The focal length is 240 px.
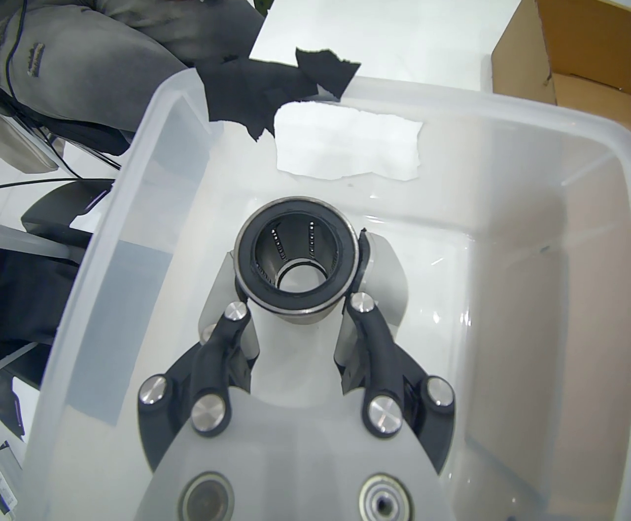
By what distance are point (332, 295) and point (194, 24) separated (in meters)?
0.49

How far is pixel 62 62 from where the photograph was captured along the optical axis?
291 mm

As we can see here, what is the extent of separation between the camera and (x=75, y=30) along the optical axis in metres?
0.29

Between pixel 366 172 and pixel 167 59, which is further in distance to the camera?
pixel 167 59

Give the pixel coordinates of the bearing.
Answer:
(315, 236)

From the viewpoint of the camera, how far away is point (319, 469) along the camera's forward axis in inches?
1.87

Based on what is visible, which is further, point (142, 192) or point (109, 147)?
point (109, 147)

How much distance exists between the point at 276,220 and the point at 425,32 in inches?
10.40

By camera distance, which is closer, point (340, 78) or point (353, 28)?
point (340, 78)

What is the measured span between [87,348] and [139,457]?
0.422ft

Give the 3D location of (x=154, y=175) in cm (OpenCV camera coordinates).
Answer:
(-6.6, -3.2, 9.9)

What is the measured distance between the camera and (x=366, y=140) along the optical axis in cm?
10.9

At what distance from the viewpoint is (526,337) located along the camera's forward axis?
0.351ft

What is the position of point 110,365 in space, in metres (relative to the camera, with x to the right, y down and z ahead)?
(-0.082, 0.048, 0.093)

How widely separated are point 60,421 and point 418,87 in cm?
17.3

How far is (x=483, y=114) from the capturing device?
8.3 centimetres

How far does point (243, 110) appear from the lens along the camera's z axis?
10.7cm

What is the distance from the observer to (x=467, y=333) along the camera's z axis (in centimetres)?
14.8
